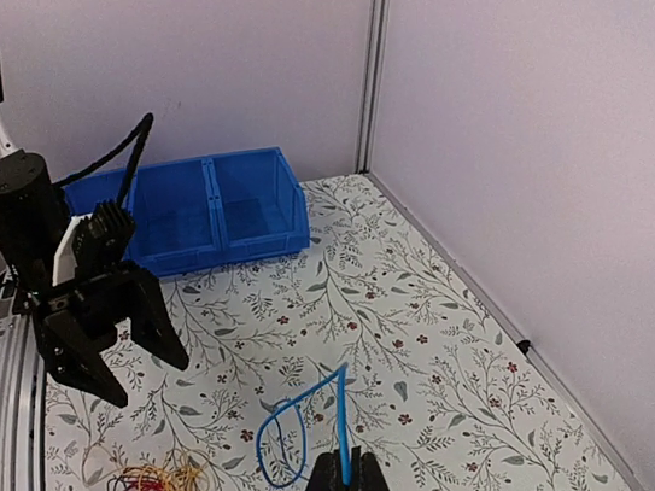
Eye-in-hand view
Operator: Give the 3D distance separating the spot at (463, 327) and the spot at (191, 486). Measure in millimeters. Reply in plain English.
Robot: Straight-line distance, the spot at (463, 327) to the spot at (191, 486): 457 mm.
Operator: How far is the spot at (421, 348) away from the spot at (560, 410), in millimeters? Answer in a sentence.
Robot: Measured point to point, the spot at (421, 348) and the spot at (560, 410) are 231 mm apart.
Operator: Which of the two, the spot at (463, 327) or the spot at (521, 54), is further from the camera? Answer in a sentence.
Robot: Of the two, the spot at (463, 327) and the spot at (521, 54), the farther is the spot at (463, 327).
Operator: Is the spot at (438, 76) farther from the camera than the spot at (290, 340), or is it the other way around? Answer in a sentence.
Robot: Between the spot at (438, 76) and the spot at (290, 340), the greater distance from the camera belongs to the spot at (438, 76).
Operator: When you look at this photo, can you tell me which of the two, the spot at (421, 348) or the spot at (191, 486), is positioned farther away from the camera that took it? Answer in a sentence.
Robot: Comparing the spot at (421, 348) with the spot at (191, 486), the object at greater depth is the spot at (421, 348).
